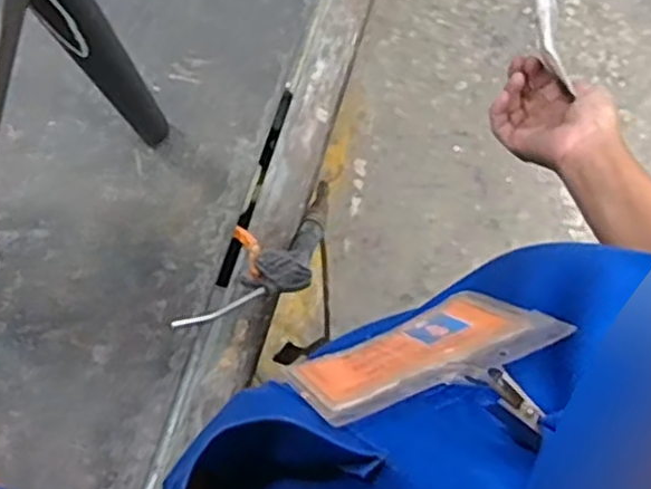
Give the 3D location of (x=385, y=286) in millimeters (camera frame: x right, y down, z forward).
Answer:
(115, 79, 1472)

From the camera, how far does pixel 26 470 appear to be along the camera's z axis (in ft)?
2.128

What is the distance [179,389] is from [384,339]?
386mm

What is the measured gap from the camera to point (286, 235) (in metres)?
0.724

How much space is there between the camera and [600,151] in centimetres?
55.2

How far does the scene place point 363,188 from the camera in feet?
4.935

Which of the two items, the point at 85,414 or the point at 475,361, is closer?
the point at 475,361

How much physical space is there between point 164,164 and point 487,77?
1030 millimetres

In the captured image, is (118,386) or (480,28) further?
(480,28)

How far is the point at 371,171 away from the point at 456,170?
0.569ft

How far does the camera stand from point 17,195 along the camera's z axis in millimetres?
706

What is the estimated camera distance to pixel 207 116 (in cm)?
74.1

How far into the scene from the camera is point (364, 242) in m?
1.484

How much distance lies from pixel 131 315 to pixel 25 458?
15.2cm

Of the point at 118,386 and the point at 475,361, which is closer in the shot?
the point at 475,361

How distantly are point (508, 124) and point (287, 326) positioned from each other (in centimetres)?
86.3

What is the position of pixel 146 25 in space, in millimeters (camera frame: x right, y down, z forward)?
(-195, -239, 775)

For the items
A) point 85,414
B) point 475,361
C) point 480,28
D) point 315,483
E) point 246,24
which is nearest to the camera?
point 315,483

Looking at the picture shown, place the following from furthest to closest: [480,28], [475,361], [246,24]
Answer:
[480,28]
[246,24]
[475,361]

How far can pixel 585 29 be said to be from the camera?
1.628 meters

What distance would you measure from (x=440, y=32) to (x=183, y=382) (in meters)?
1.155

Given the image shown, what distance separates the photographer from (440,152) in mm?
1538

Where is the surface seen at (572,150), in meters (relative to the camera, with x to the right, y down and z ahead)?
(0.183, -0.071, 0.563)
